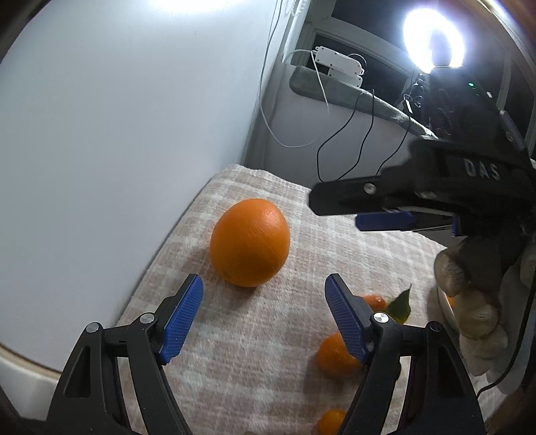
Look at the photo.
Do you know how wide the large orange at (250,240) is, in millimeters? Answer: 69 mm
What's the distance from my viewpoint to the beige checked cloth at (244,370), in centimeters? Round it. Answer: 12 cm
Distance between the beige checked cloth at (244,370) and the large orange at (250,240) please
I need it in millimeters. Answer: 96 mm
